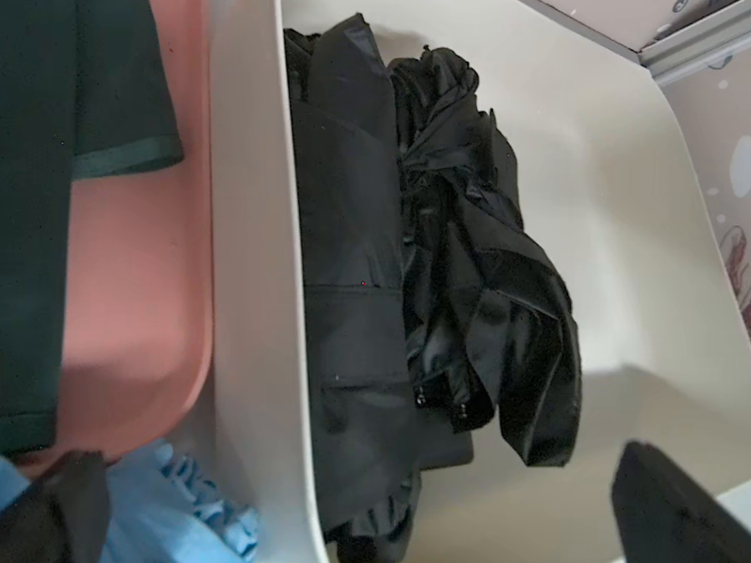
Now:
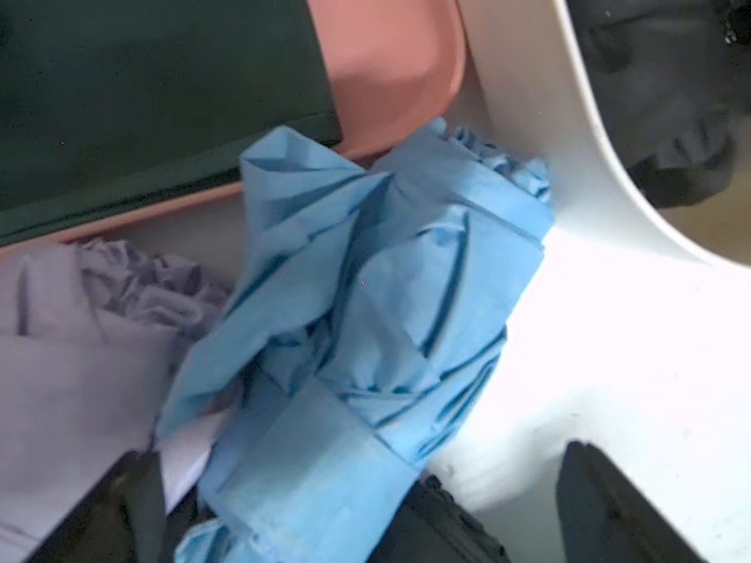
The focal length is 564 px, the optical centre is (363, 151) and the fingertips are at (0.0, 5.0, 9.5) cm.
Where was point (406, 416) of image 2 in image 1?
out of view
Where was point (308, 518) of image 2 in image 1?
out of view
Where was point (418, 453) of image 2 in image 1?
out of view
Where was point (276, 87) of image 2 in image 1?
out of view
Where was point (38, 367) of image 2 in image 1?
out of view
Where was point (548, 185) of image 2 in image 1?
[256, 540]
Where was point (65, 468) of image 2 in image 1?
out of view
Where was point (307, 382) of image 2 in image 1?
out of view
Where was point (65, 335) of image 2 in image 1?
out of view
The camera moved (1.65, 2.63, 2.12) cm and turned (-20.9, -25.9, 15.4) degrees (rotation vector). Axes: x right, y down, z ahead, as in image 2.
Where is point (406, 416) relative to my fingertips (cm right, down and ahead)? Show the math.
Match in image 1: out of view, so can't triangulate
Depth ≈ 13.6 cm
Right of the camera ≈ 1.1 cm
Down from the camera ≈ 6.0 cm
From the fingertips = (right, down, depth) − fingertips = (1.1, 6.0, 13.6) − (0.0, 5.0, 9.5) = (1.1, 1.0, 4.1) cm
Between the fingers? no
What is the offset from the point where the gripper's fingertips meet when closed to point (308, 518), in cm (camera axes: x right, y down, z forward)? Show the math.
Match in image 1: out of view, so can't triangulate
Depth ≈ 12.7 cm
Right of the camera ≈ -1.2 cm
Down from the camera ≈ 7.8 cm
From the fingertips = (right, down, depth) − fingertips = (-1.2, 7.8, 12.7) − (0.0, 5.0, 9.5) = (-1.2, 2.8, 3.2) cm
Between the fingers? no
